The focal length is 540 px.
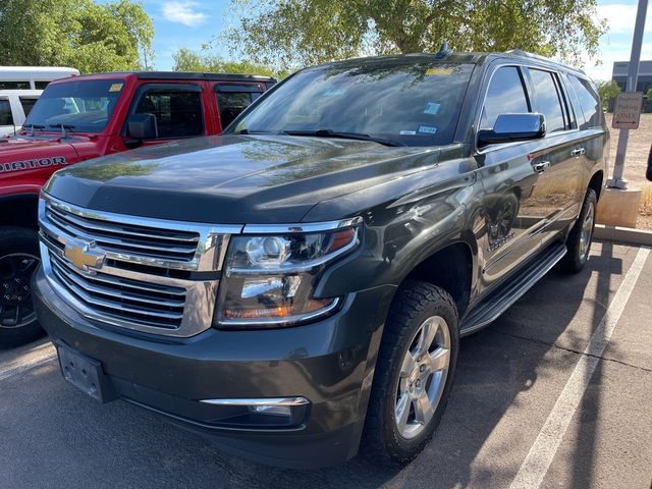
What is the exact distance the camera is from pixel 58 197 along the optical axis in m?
2.53

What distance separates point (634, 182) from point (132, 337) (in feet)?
38.0

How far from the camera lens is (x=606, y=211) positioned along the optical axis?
7.28 m

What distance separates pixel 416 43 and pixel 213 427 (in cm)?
932

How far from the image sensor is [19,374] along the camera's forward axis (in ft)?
11.8

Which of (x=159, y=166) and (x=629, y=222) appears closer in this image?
(x=159, y=166)

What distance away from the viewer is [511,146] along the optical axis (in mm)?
3363

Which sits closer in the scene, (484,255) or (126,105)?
(484,255)

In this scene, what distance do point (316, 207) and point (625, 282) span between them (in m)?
4.54

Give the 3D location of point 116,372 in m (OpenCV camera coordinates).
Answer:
(-0.84, 0.51, 2.16)

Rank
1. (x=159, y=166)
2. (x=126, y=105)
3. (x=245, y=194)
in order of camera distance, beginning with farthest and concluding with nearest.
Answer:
1. (x=126, y=105)
2. (x=159, y=166)
3. (x=245, y=194)

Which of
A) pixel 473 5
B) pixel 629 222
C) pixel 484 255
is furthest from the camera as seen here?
pixel 473 5

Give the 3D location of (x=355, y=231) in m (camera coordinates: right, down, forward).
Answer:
(0.11, -0.05, 2.05)

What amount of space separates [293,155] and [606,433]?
88.4 inches

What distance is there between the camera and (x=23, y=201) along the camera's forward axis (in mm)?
3938

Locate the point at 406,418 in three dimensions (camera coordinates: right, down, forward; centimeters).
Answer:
(38, 82, 256)

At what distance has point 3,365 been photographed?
12.2 ft

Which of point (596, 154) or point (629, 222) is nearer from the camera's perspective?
point (596, 154)

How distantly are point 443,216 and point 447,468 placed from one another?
124 cm

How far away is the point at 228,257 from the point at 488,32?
9.54 meters

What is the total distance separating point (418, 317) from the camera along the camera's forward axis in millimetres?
2354

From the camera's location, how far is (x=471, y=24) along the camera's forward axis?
32.9 feet

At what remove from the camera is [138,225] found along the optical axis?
205 centimetres
